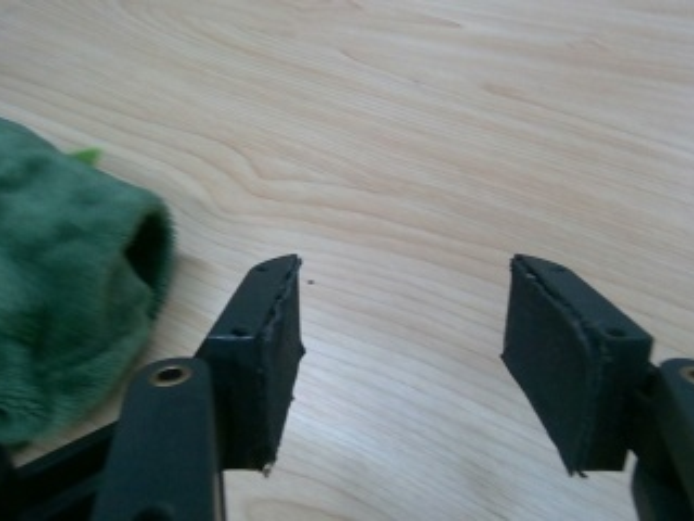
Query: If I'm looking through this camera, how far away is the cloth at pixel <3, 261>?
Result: ~155 mm.
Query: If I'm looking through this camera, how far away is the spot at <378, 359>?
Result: ~163 mm.
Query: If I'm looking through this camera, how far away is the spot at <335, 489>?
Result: ~140 mm.
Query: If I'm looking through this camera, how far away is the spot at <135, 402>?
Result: ~63 mm.
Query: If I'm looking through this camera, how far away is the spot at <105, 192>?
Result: ~173 mm.
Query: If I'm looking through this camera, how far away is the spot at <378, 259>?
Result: ~189 mm.
